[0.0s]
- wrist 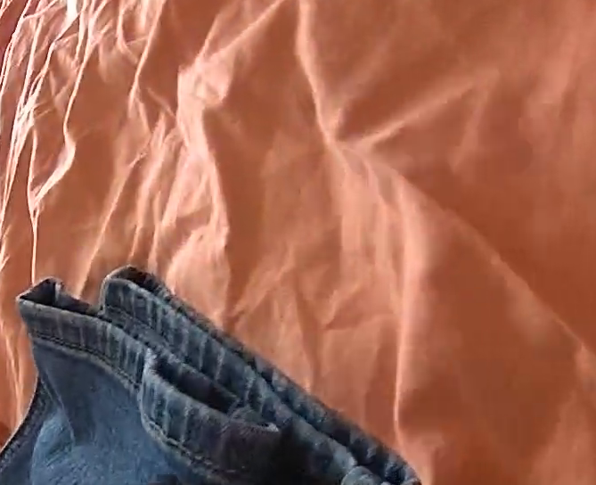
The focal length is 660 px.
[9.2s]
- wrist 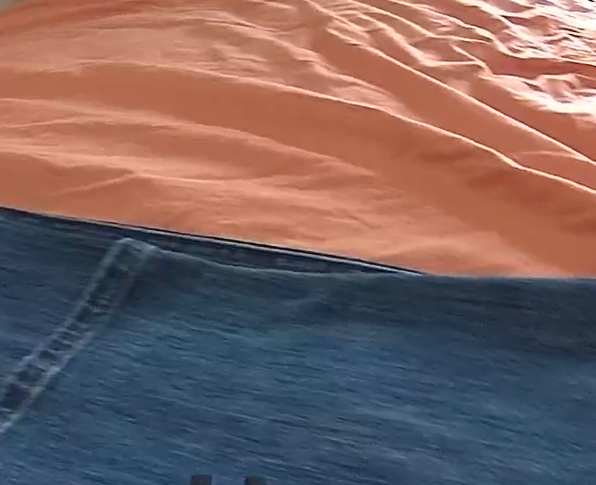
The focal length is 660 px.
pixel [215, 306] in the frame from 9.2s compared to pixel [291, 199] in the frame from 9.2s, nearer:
pixel [215, 306] in the frame from 9.2s
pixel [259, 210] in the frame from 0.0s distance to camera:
19.2 centimeters
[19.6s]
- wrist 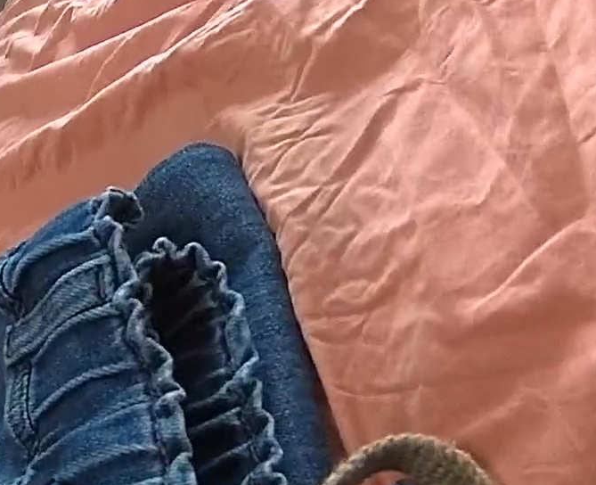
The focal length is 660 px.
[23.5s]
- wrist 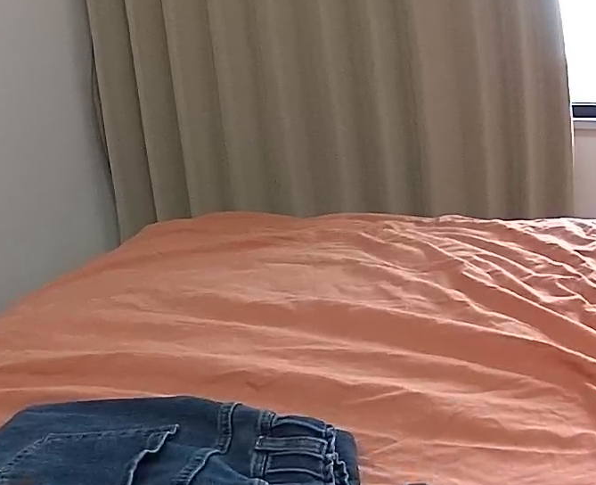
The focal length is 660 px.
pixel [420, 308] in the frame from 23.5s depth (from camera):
87.6 centimeters
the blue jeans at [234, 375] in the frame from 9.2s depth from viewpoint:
27.6 centimeters
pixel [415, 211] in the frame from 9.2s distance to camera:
39.0 centimeters
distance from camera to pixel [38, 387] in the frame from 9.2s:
27.1 centimeters
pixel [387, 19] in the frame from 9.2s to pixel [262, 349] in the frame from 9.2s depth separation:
48.6 centimeters
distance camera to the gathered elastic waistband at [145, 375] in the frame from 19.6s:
14.6 centimeters
